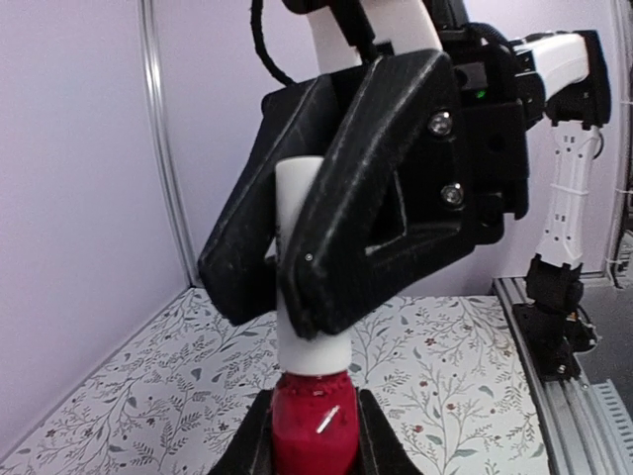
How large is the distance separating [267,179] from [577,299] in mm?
493

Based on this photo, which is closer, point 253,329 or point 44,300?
point 44,300

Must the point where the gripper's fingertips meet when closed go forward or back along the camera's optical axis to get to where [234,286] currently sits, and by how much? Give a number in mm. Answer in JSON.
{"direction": "back", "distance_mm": 29}

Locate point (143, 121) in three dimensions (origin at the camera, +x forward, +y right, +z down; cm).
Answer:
(68.4, -39.1, -25.8)

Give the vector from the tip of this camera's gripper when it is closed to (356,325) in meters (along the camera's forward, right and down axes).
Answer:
(0.489, 0.077, 0.112)

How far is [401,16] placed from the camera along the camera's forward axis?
97mm

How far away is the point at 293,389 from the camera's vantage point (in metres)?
0.068

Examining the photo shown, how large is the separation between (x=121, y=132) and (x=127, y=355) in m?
0.457

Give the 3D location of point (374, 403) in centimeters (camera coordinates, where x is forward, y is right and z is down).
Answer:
(7.9, 1.6, 4.4)

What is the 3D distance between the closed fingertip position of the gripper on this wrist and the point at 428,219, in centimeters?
6.5

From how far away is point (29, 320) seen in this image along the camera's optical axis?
40.2 centimetres

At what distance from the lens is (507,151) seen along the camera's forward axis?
9.6 cm

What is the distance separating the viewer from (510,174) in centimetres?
9.8

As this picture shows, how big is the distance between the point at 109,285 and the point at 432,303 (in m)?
0.642

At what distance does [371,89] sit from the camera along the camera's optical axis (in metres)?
0.077

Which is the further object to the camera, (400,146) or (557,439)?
(557,439)

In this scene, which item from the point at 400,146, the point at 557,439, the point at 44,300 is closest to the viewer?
the point at 400,146

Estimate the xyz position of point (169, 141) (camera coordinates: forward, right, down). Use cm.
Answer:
(74.3, -34.6, -22.2)

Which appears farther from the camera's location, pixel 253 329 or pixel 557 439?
pixel 253 329

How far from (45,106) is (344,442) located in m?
0.655

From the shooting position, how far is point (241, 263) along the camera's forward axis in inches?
2.60

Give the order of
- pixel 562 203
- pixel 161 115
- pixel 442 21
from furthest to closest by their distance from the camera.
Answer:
1. pixel 161 115
2. pixel 562 203
3. pixel 442 21

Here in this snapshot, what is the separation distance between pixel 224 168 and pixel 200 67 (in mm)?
240

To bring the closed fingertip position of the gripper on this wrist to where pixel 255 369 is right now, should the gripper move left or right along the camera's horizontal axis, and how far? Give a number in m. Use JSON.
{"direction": "left", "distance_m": 0.091}

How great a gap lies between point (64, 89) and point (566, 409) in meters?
0.938

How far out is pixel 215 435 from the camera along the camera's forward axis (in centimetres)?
37.3

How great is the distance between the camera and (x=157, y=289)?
0.732m
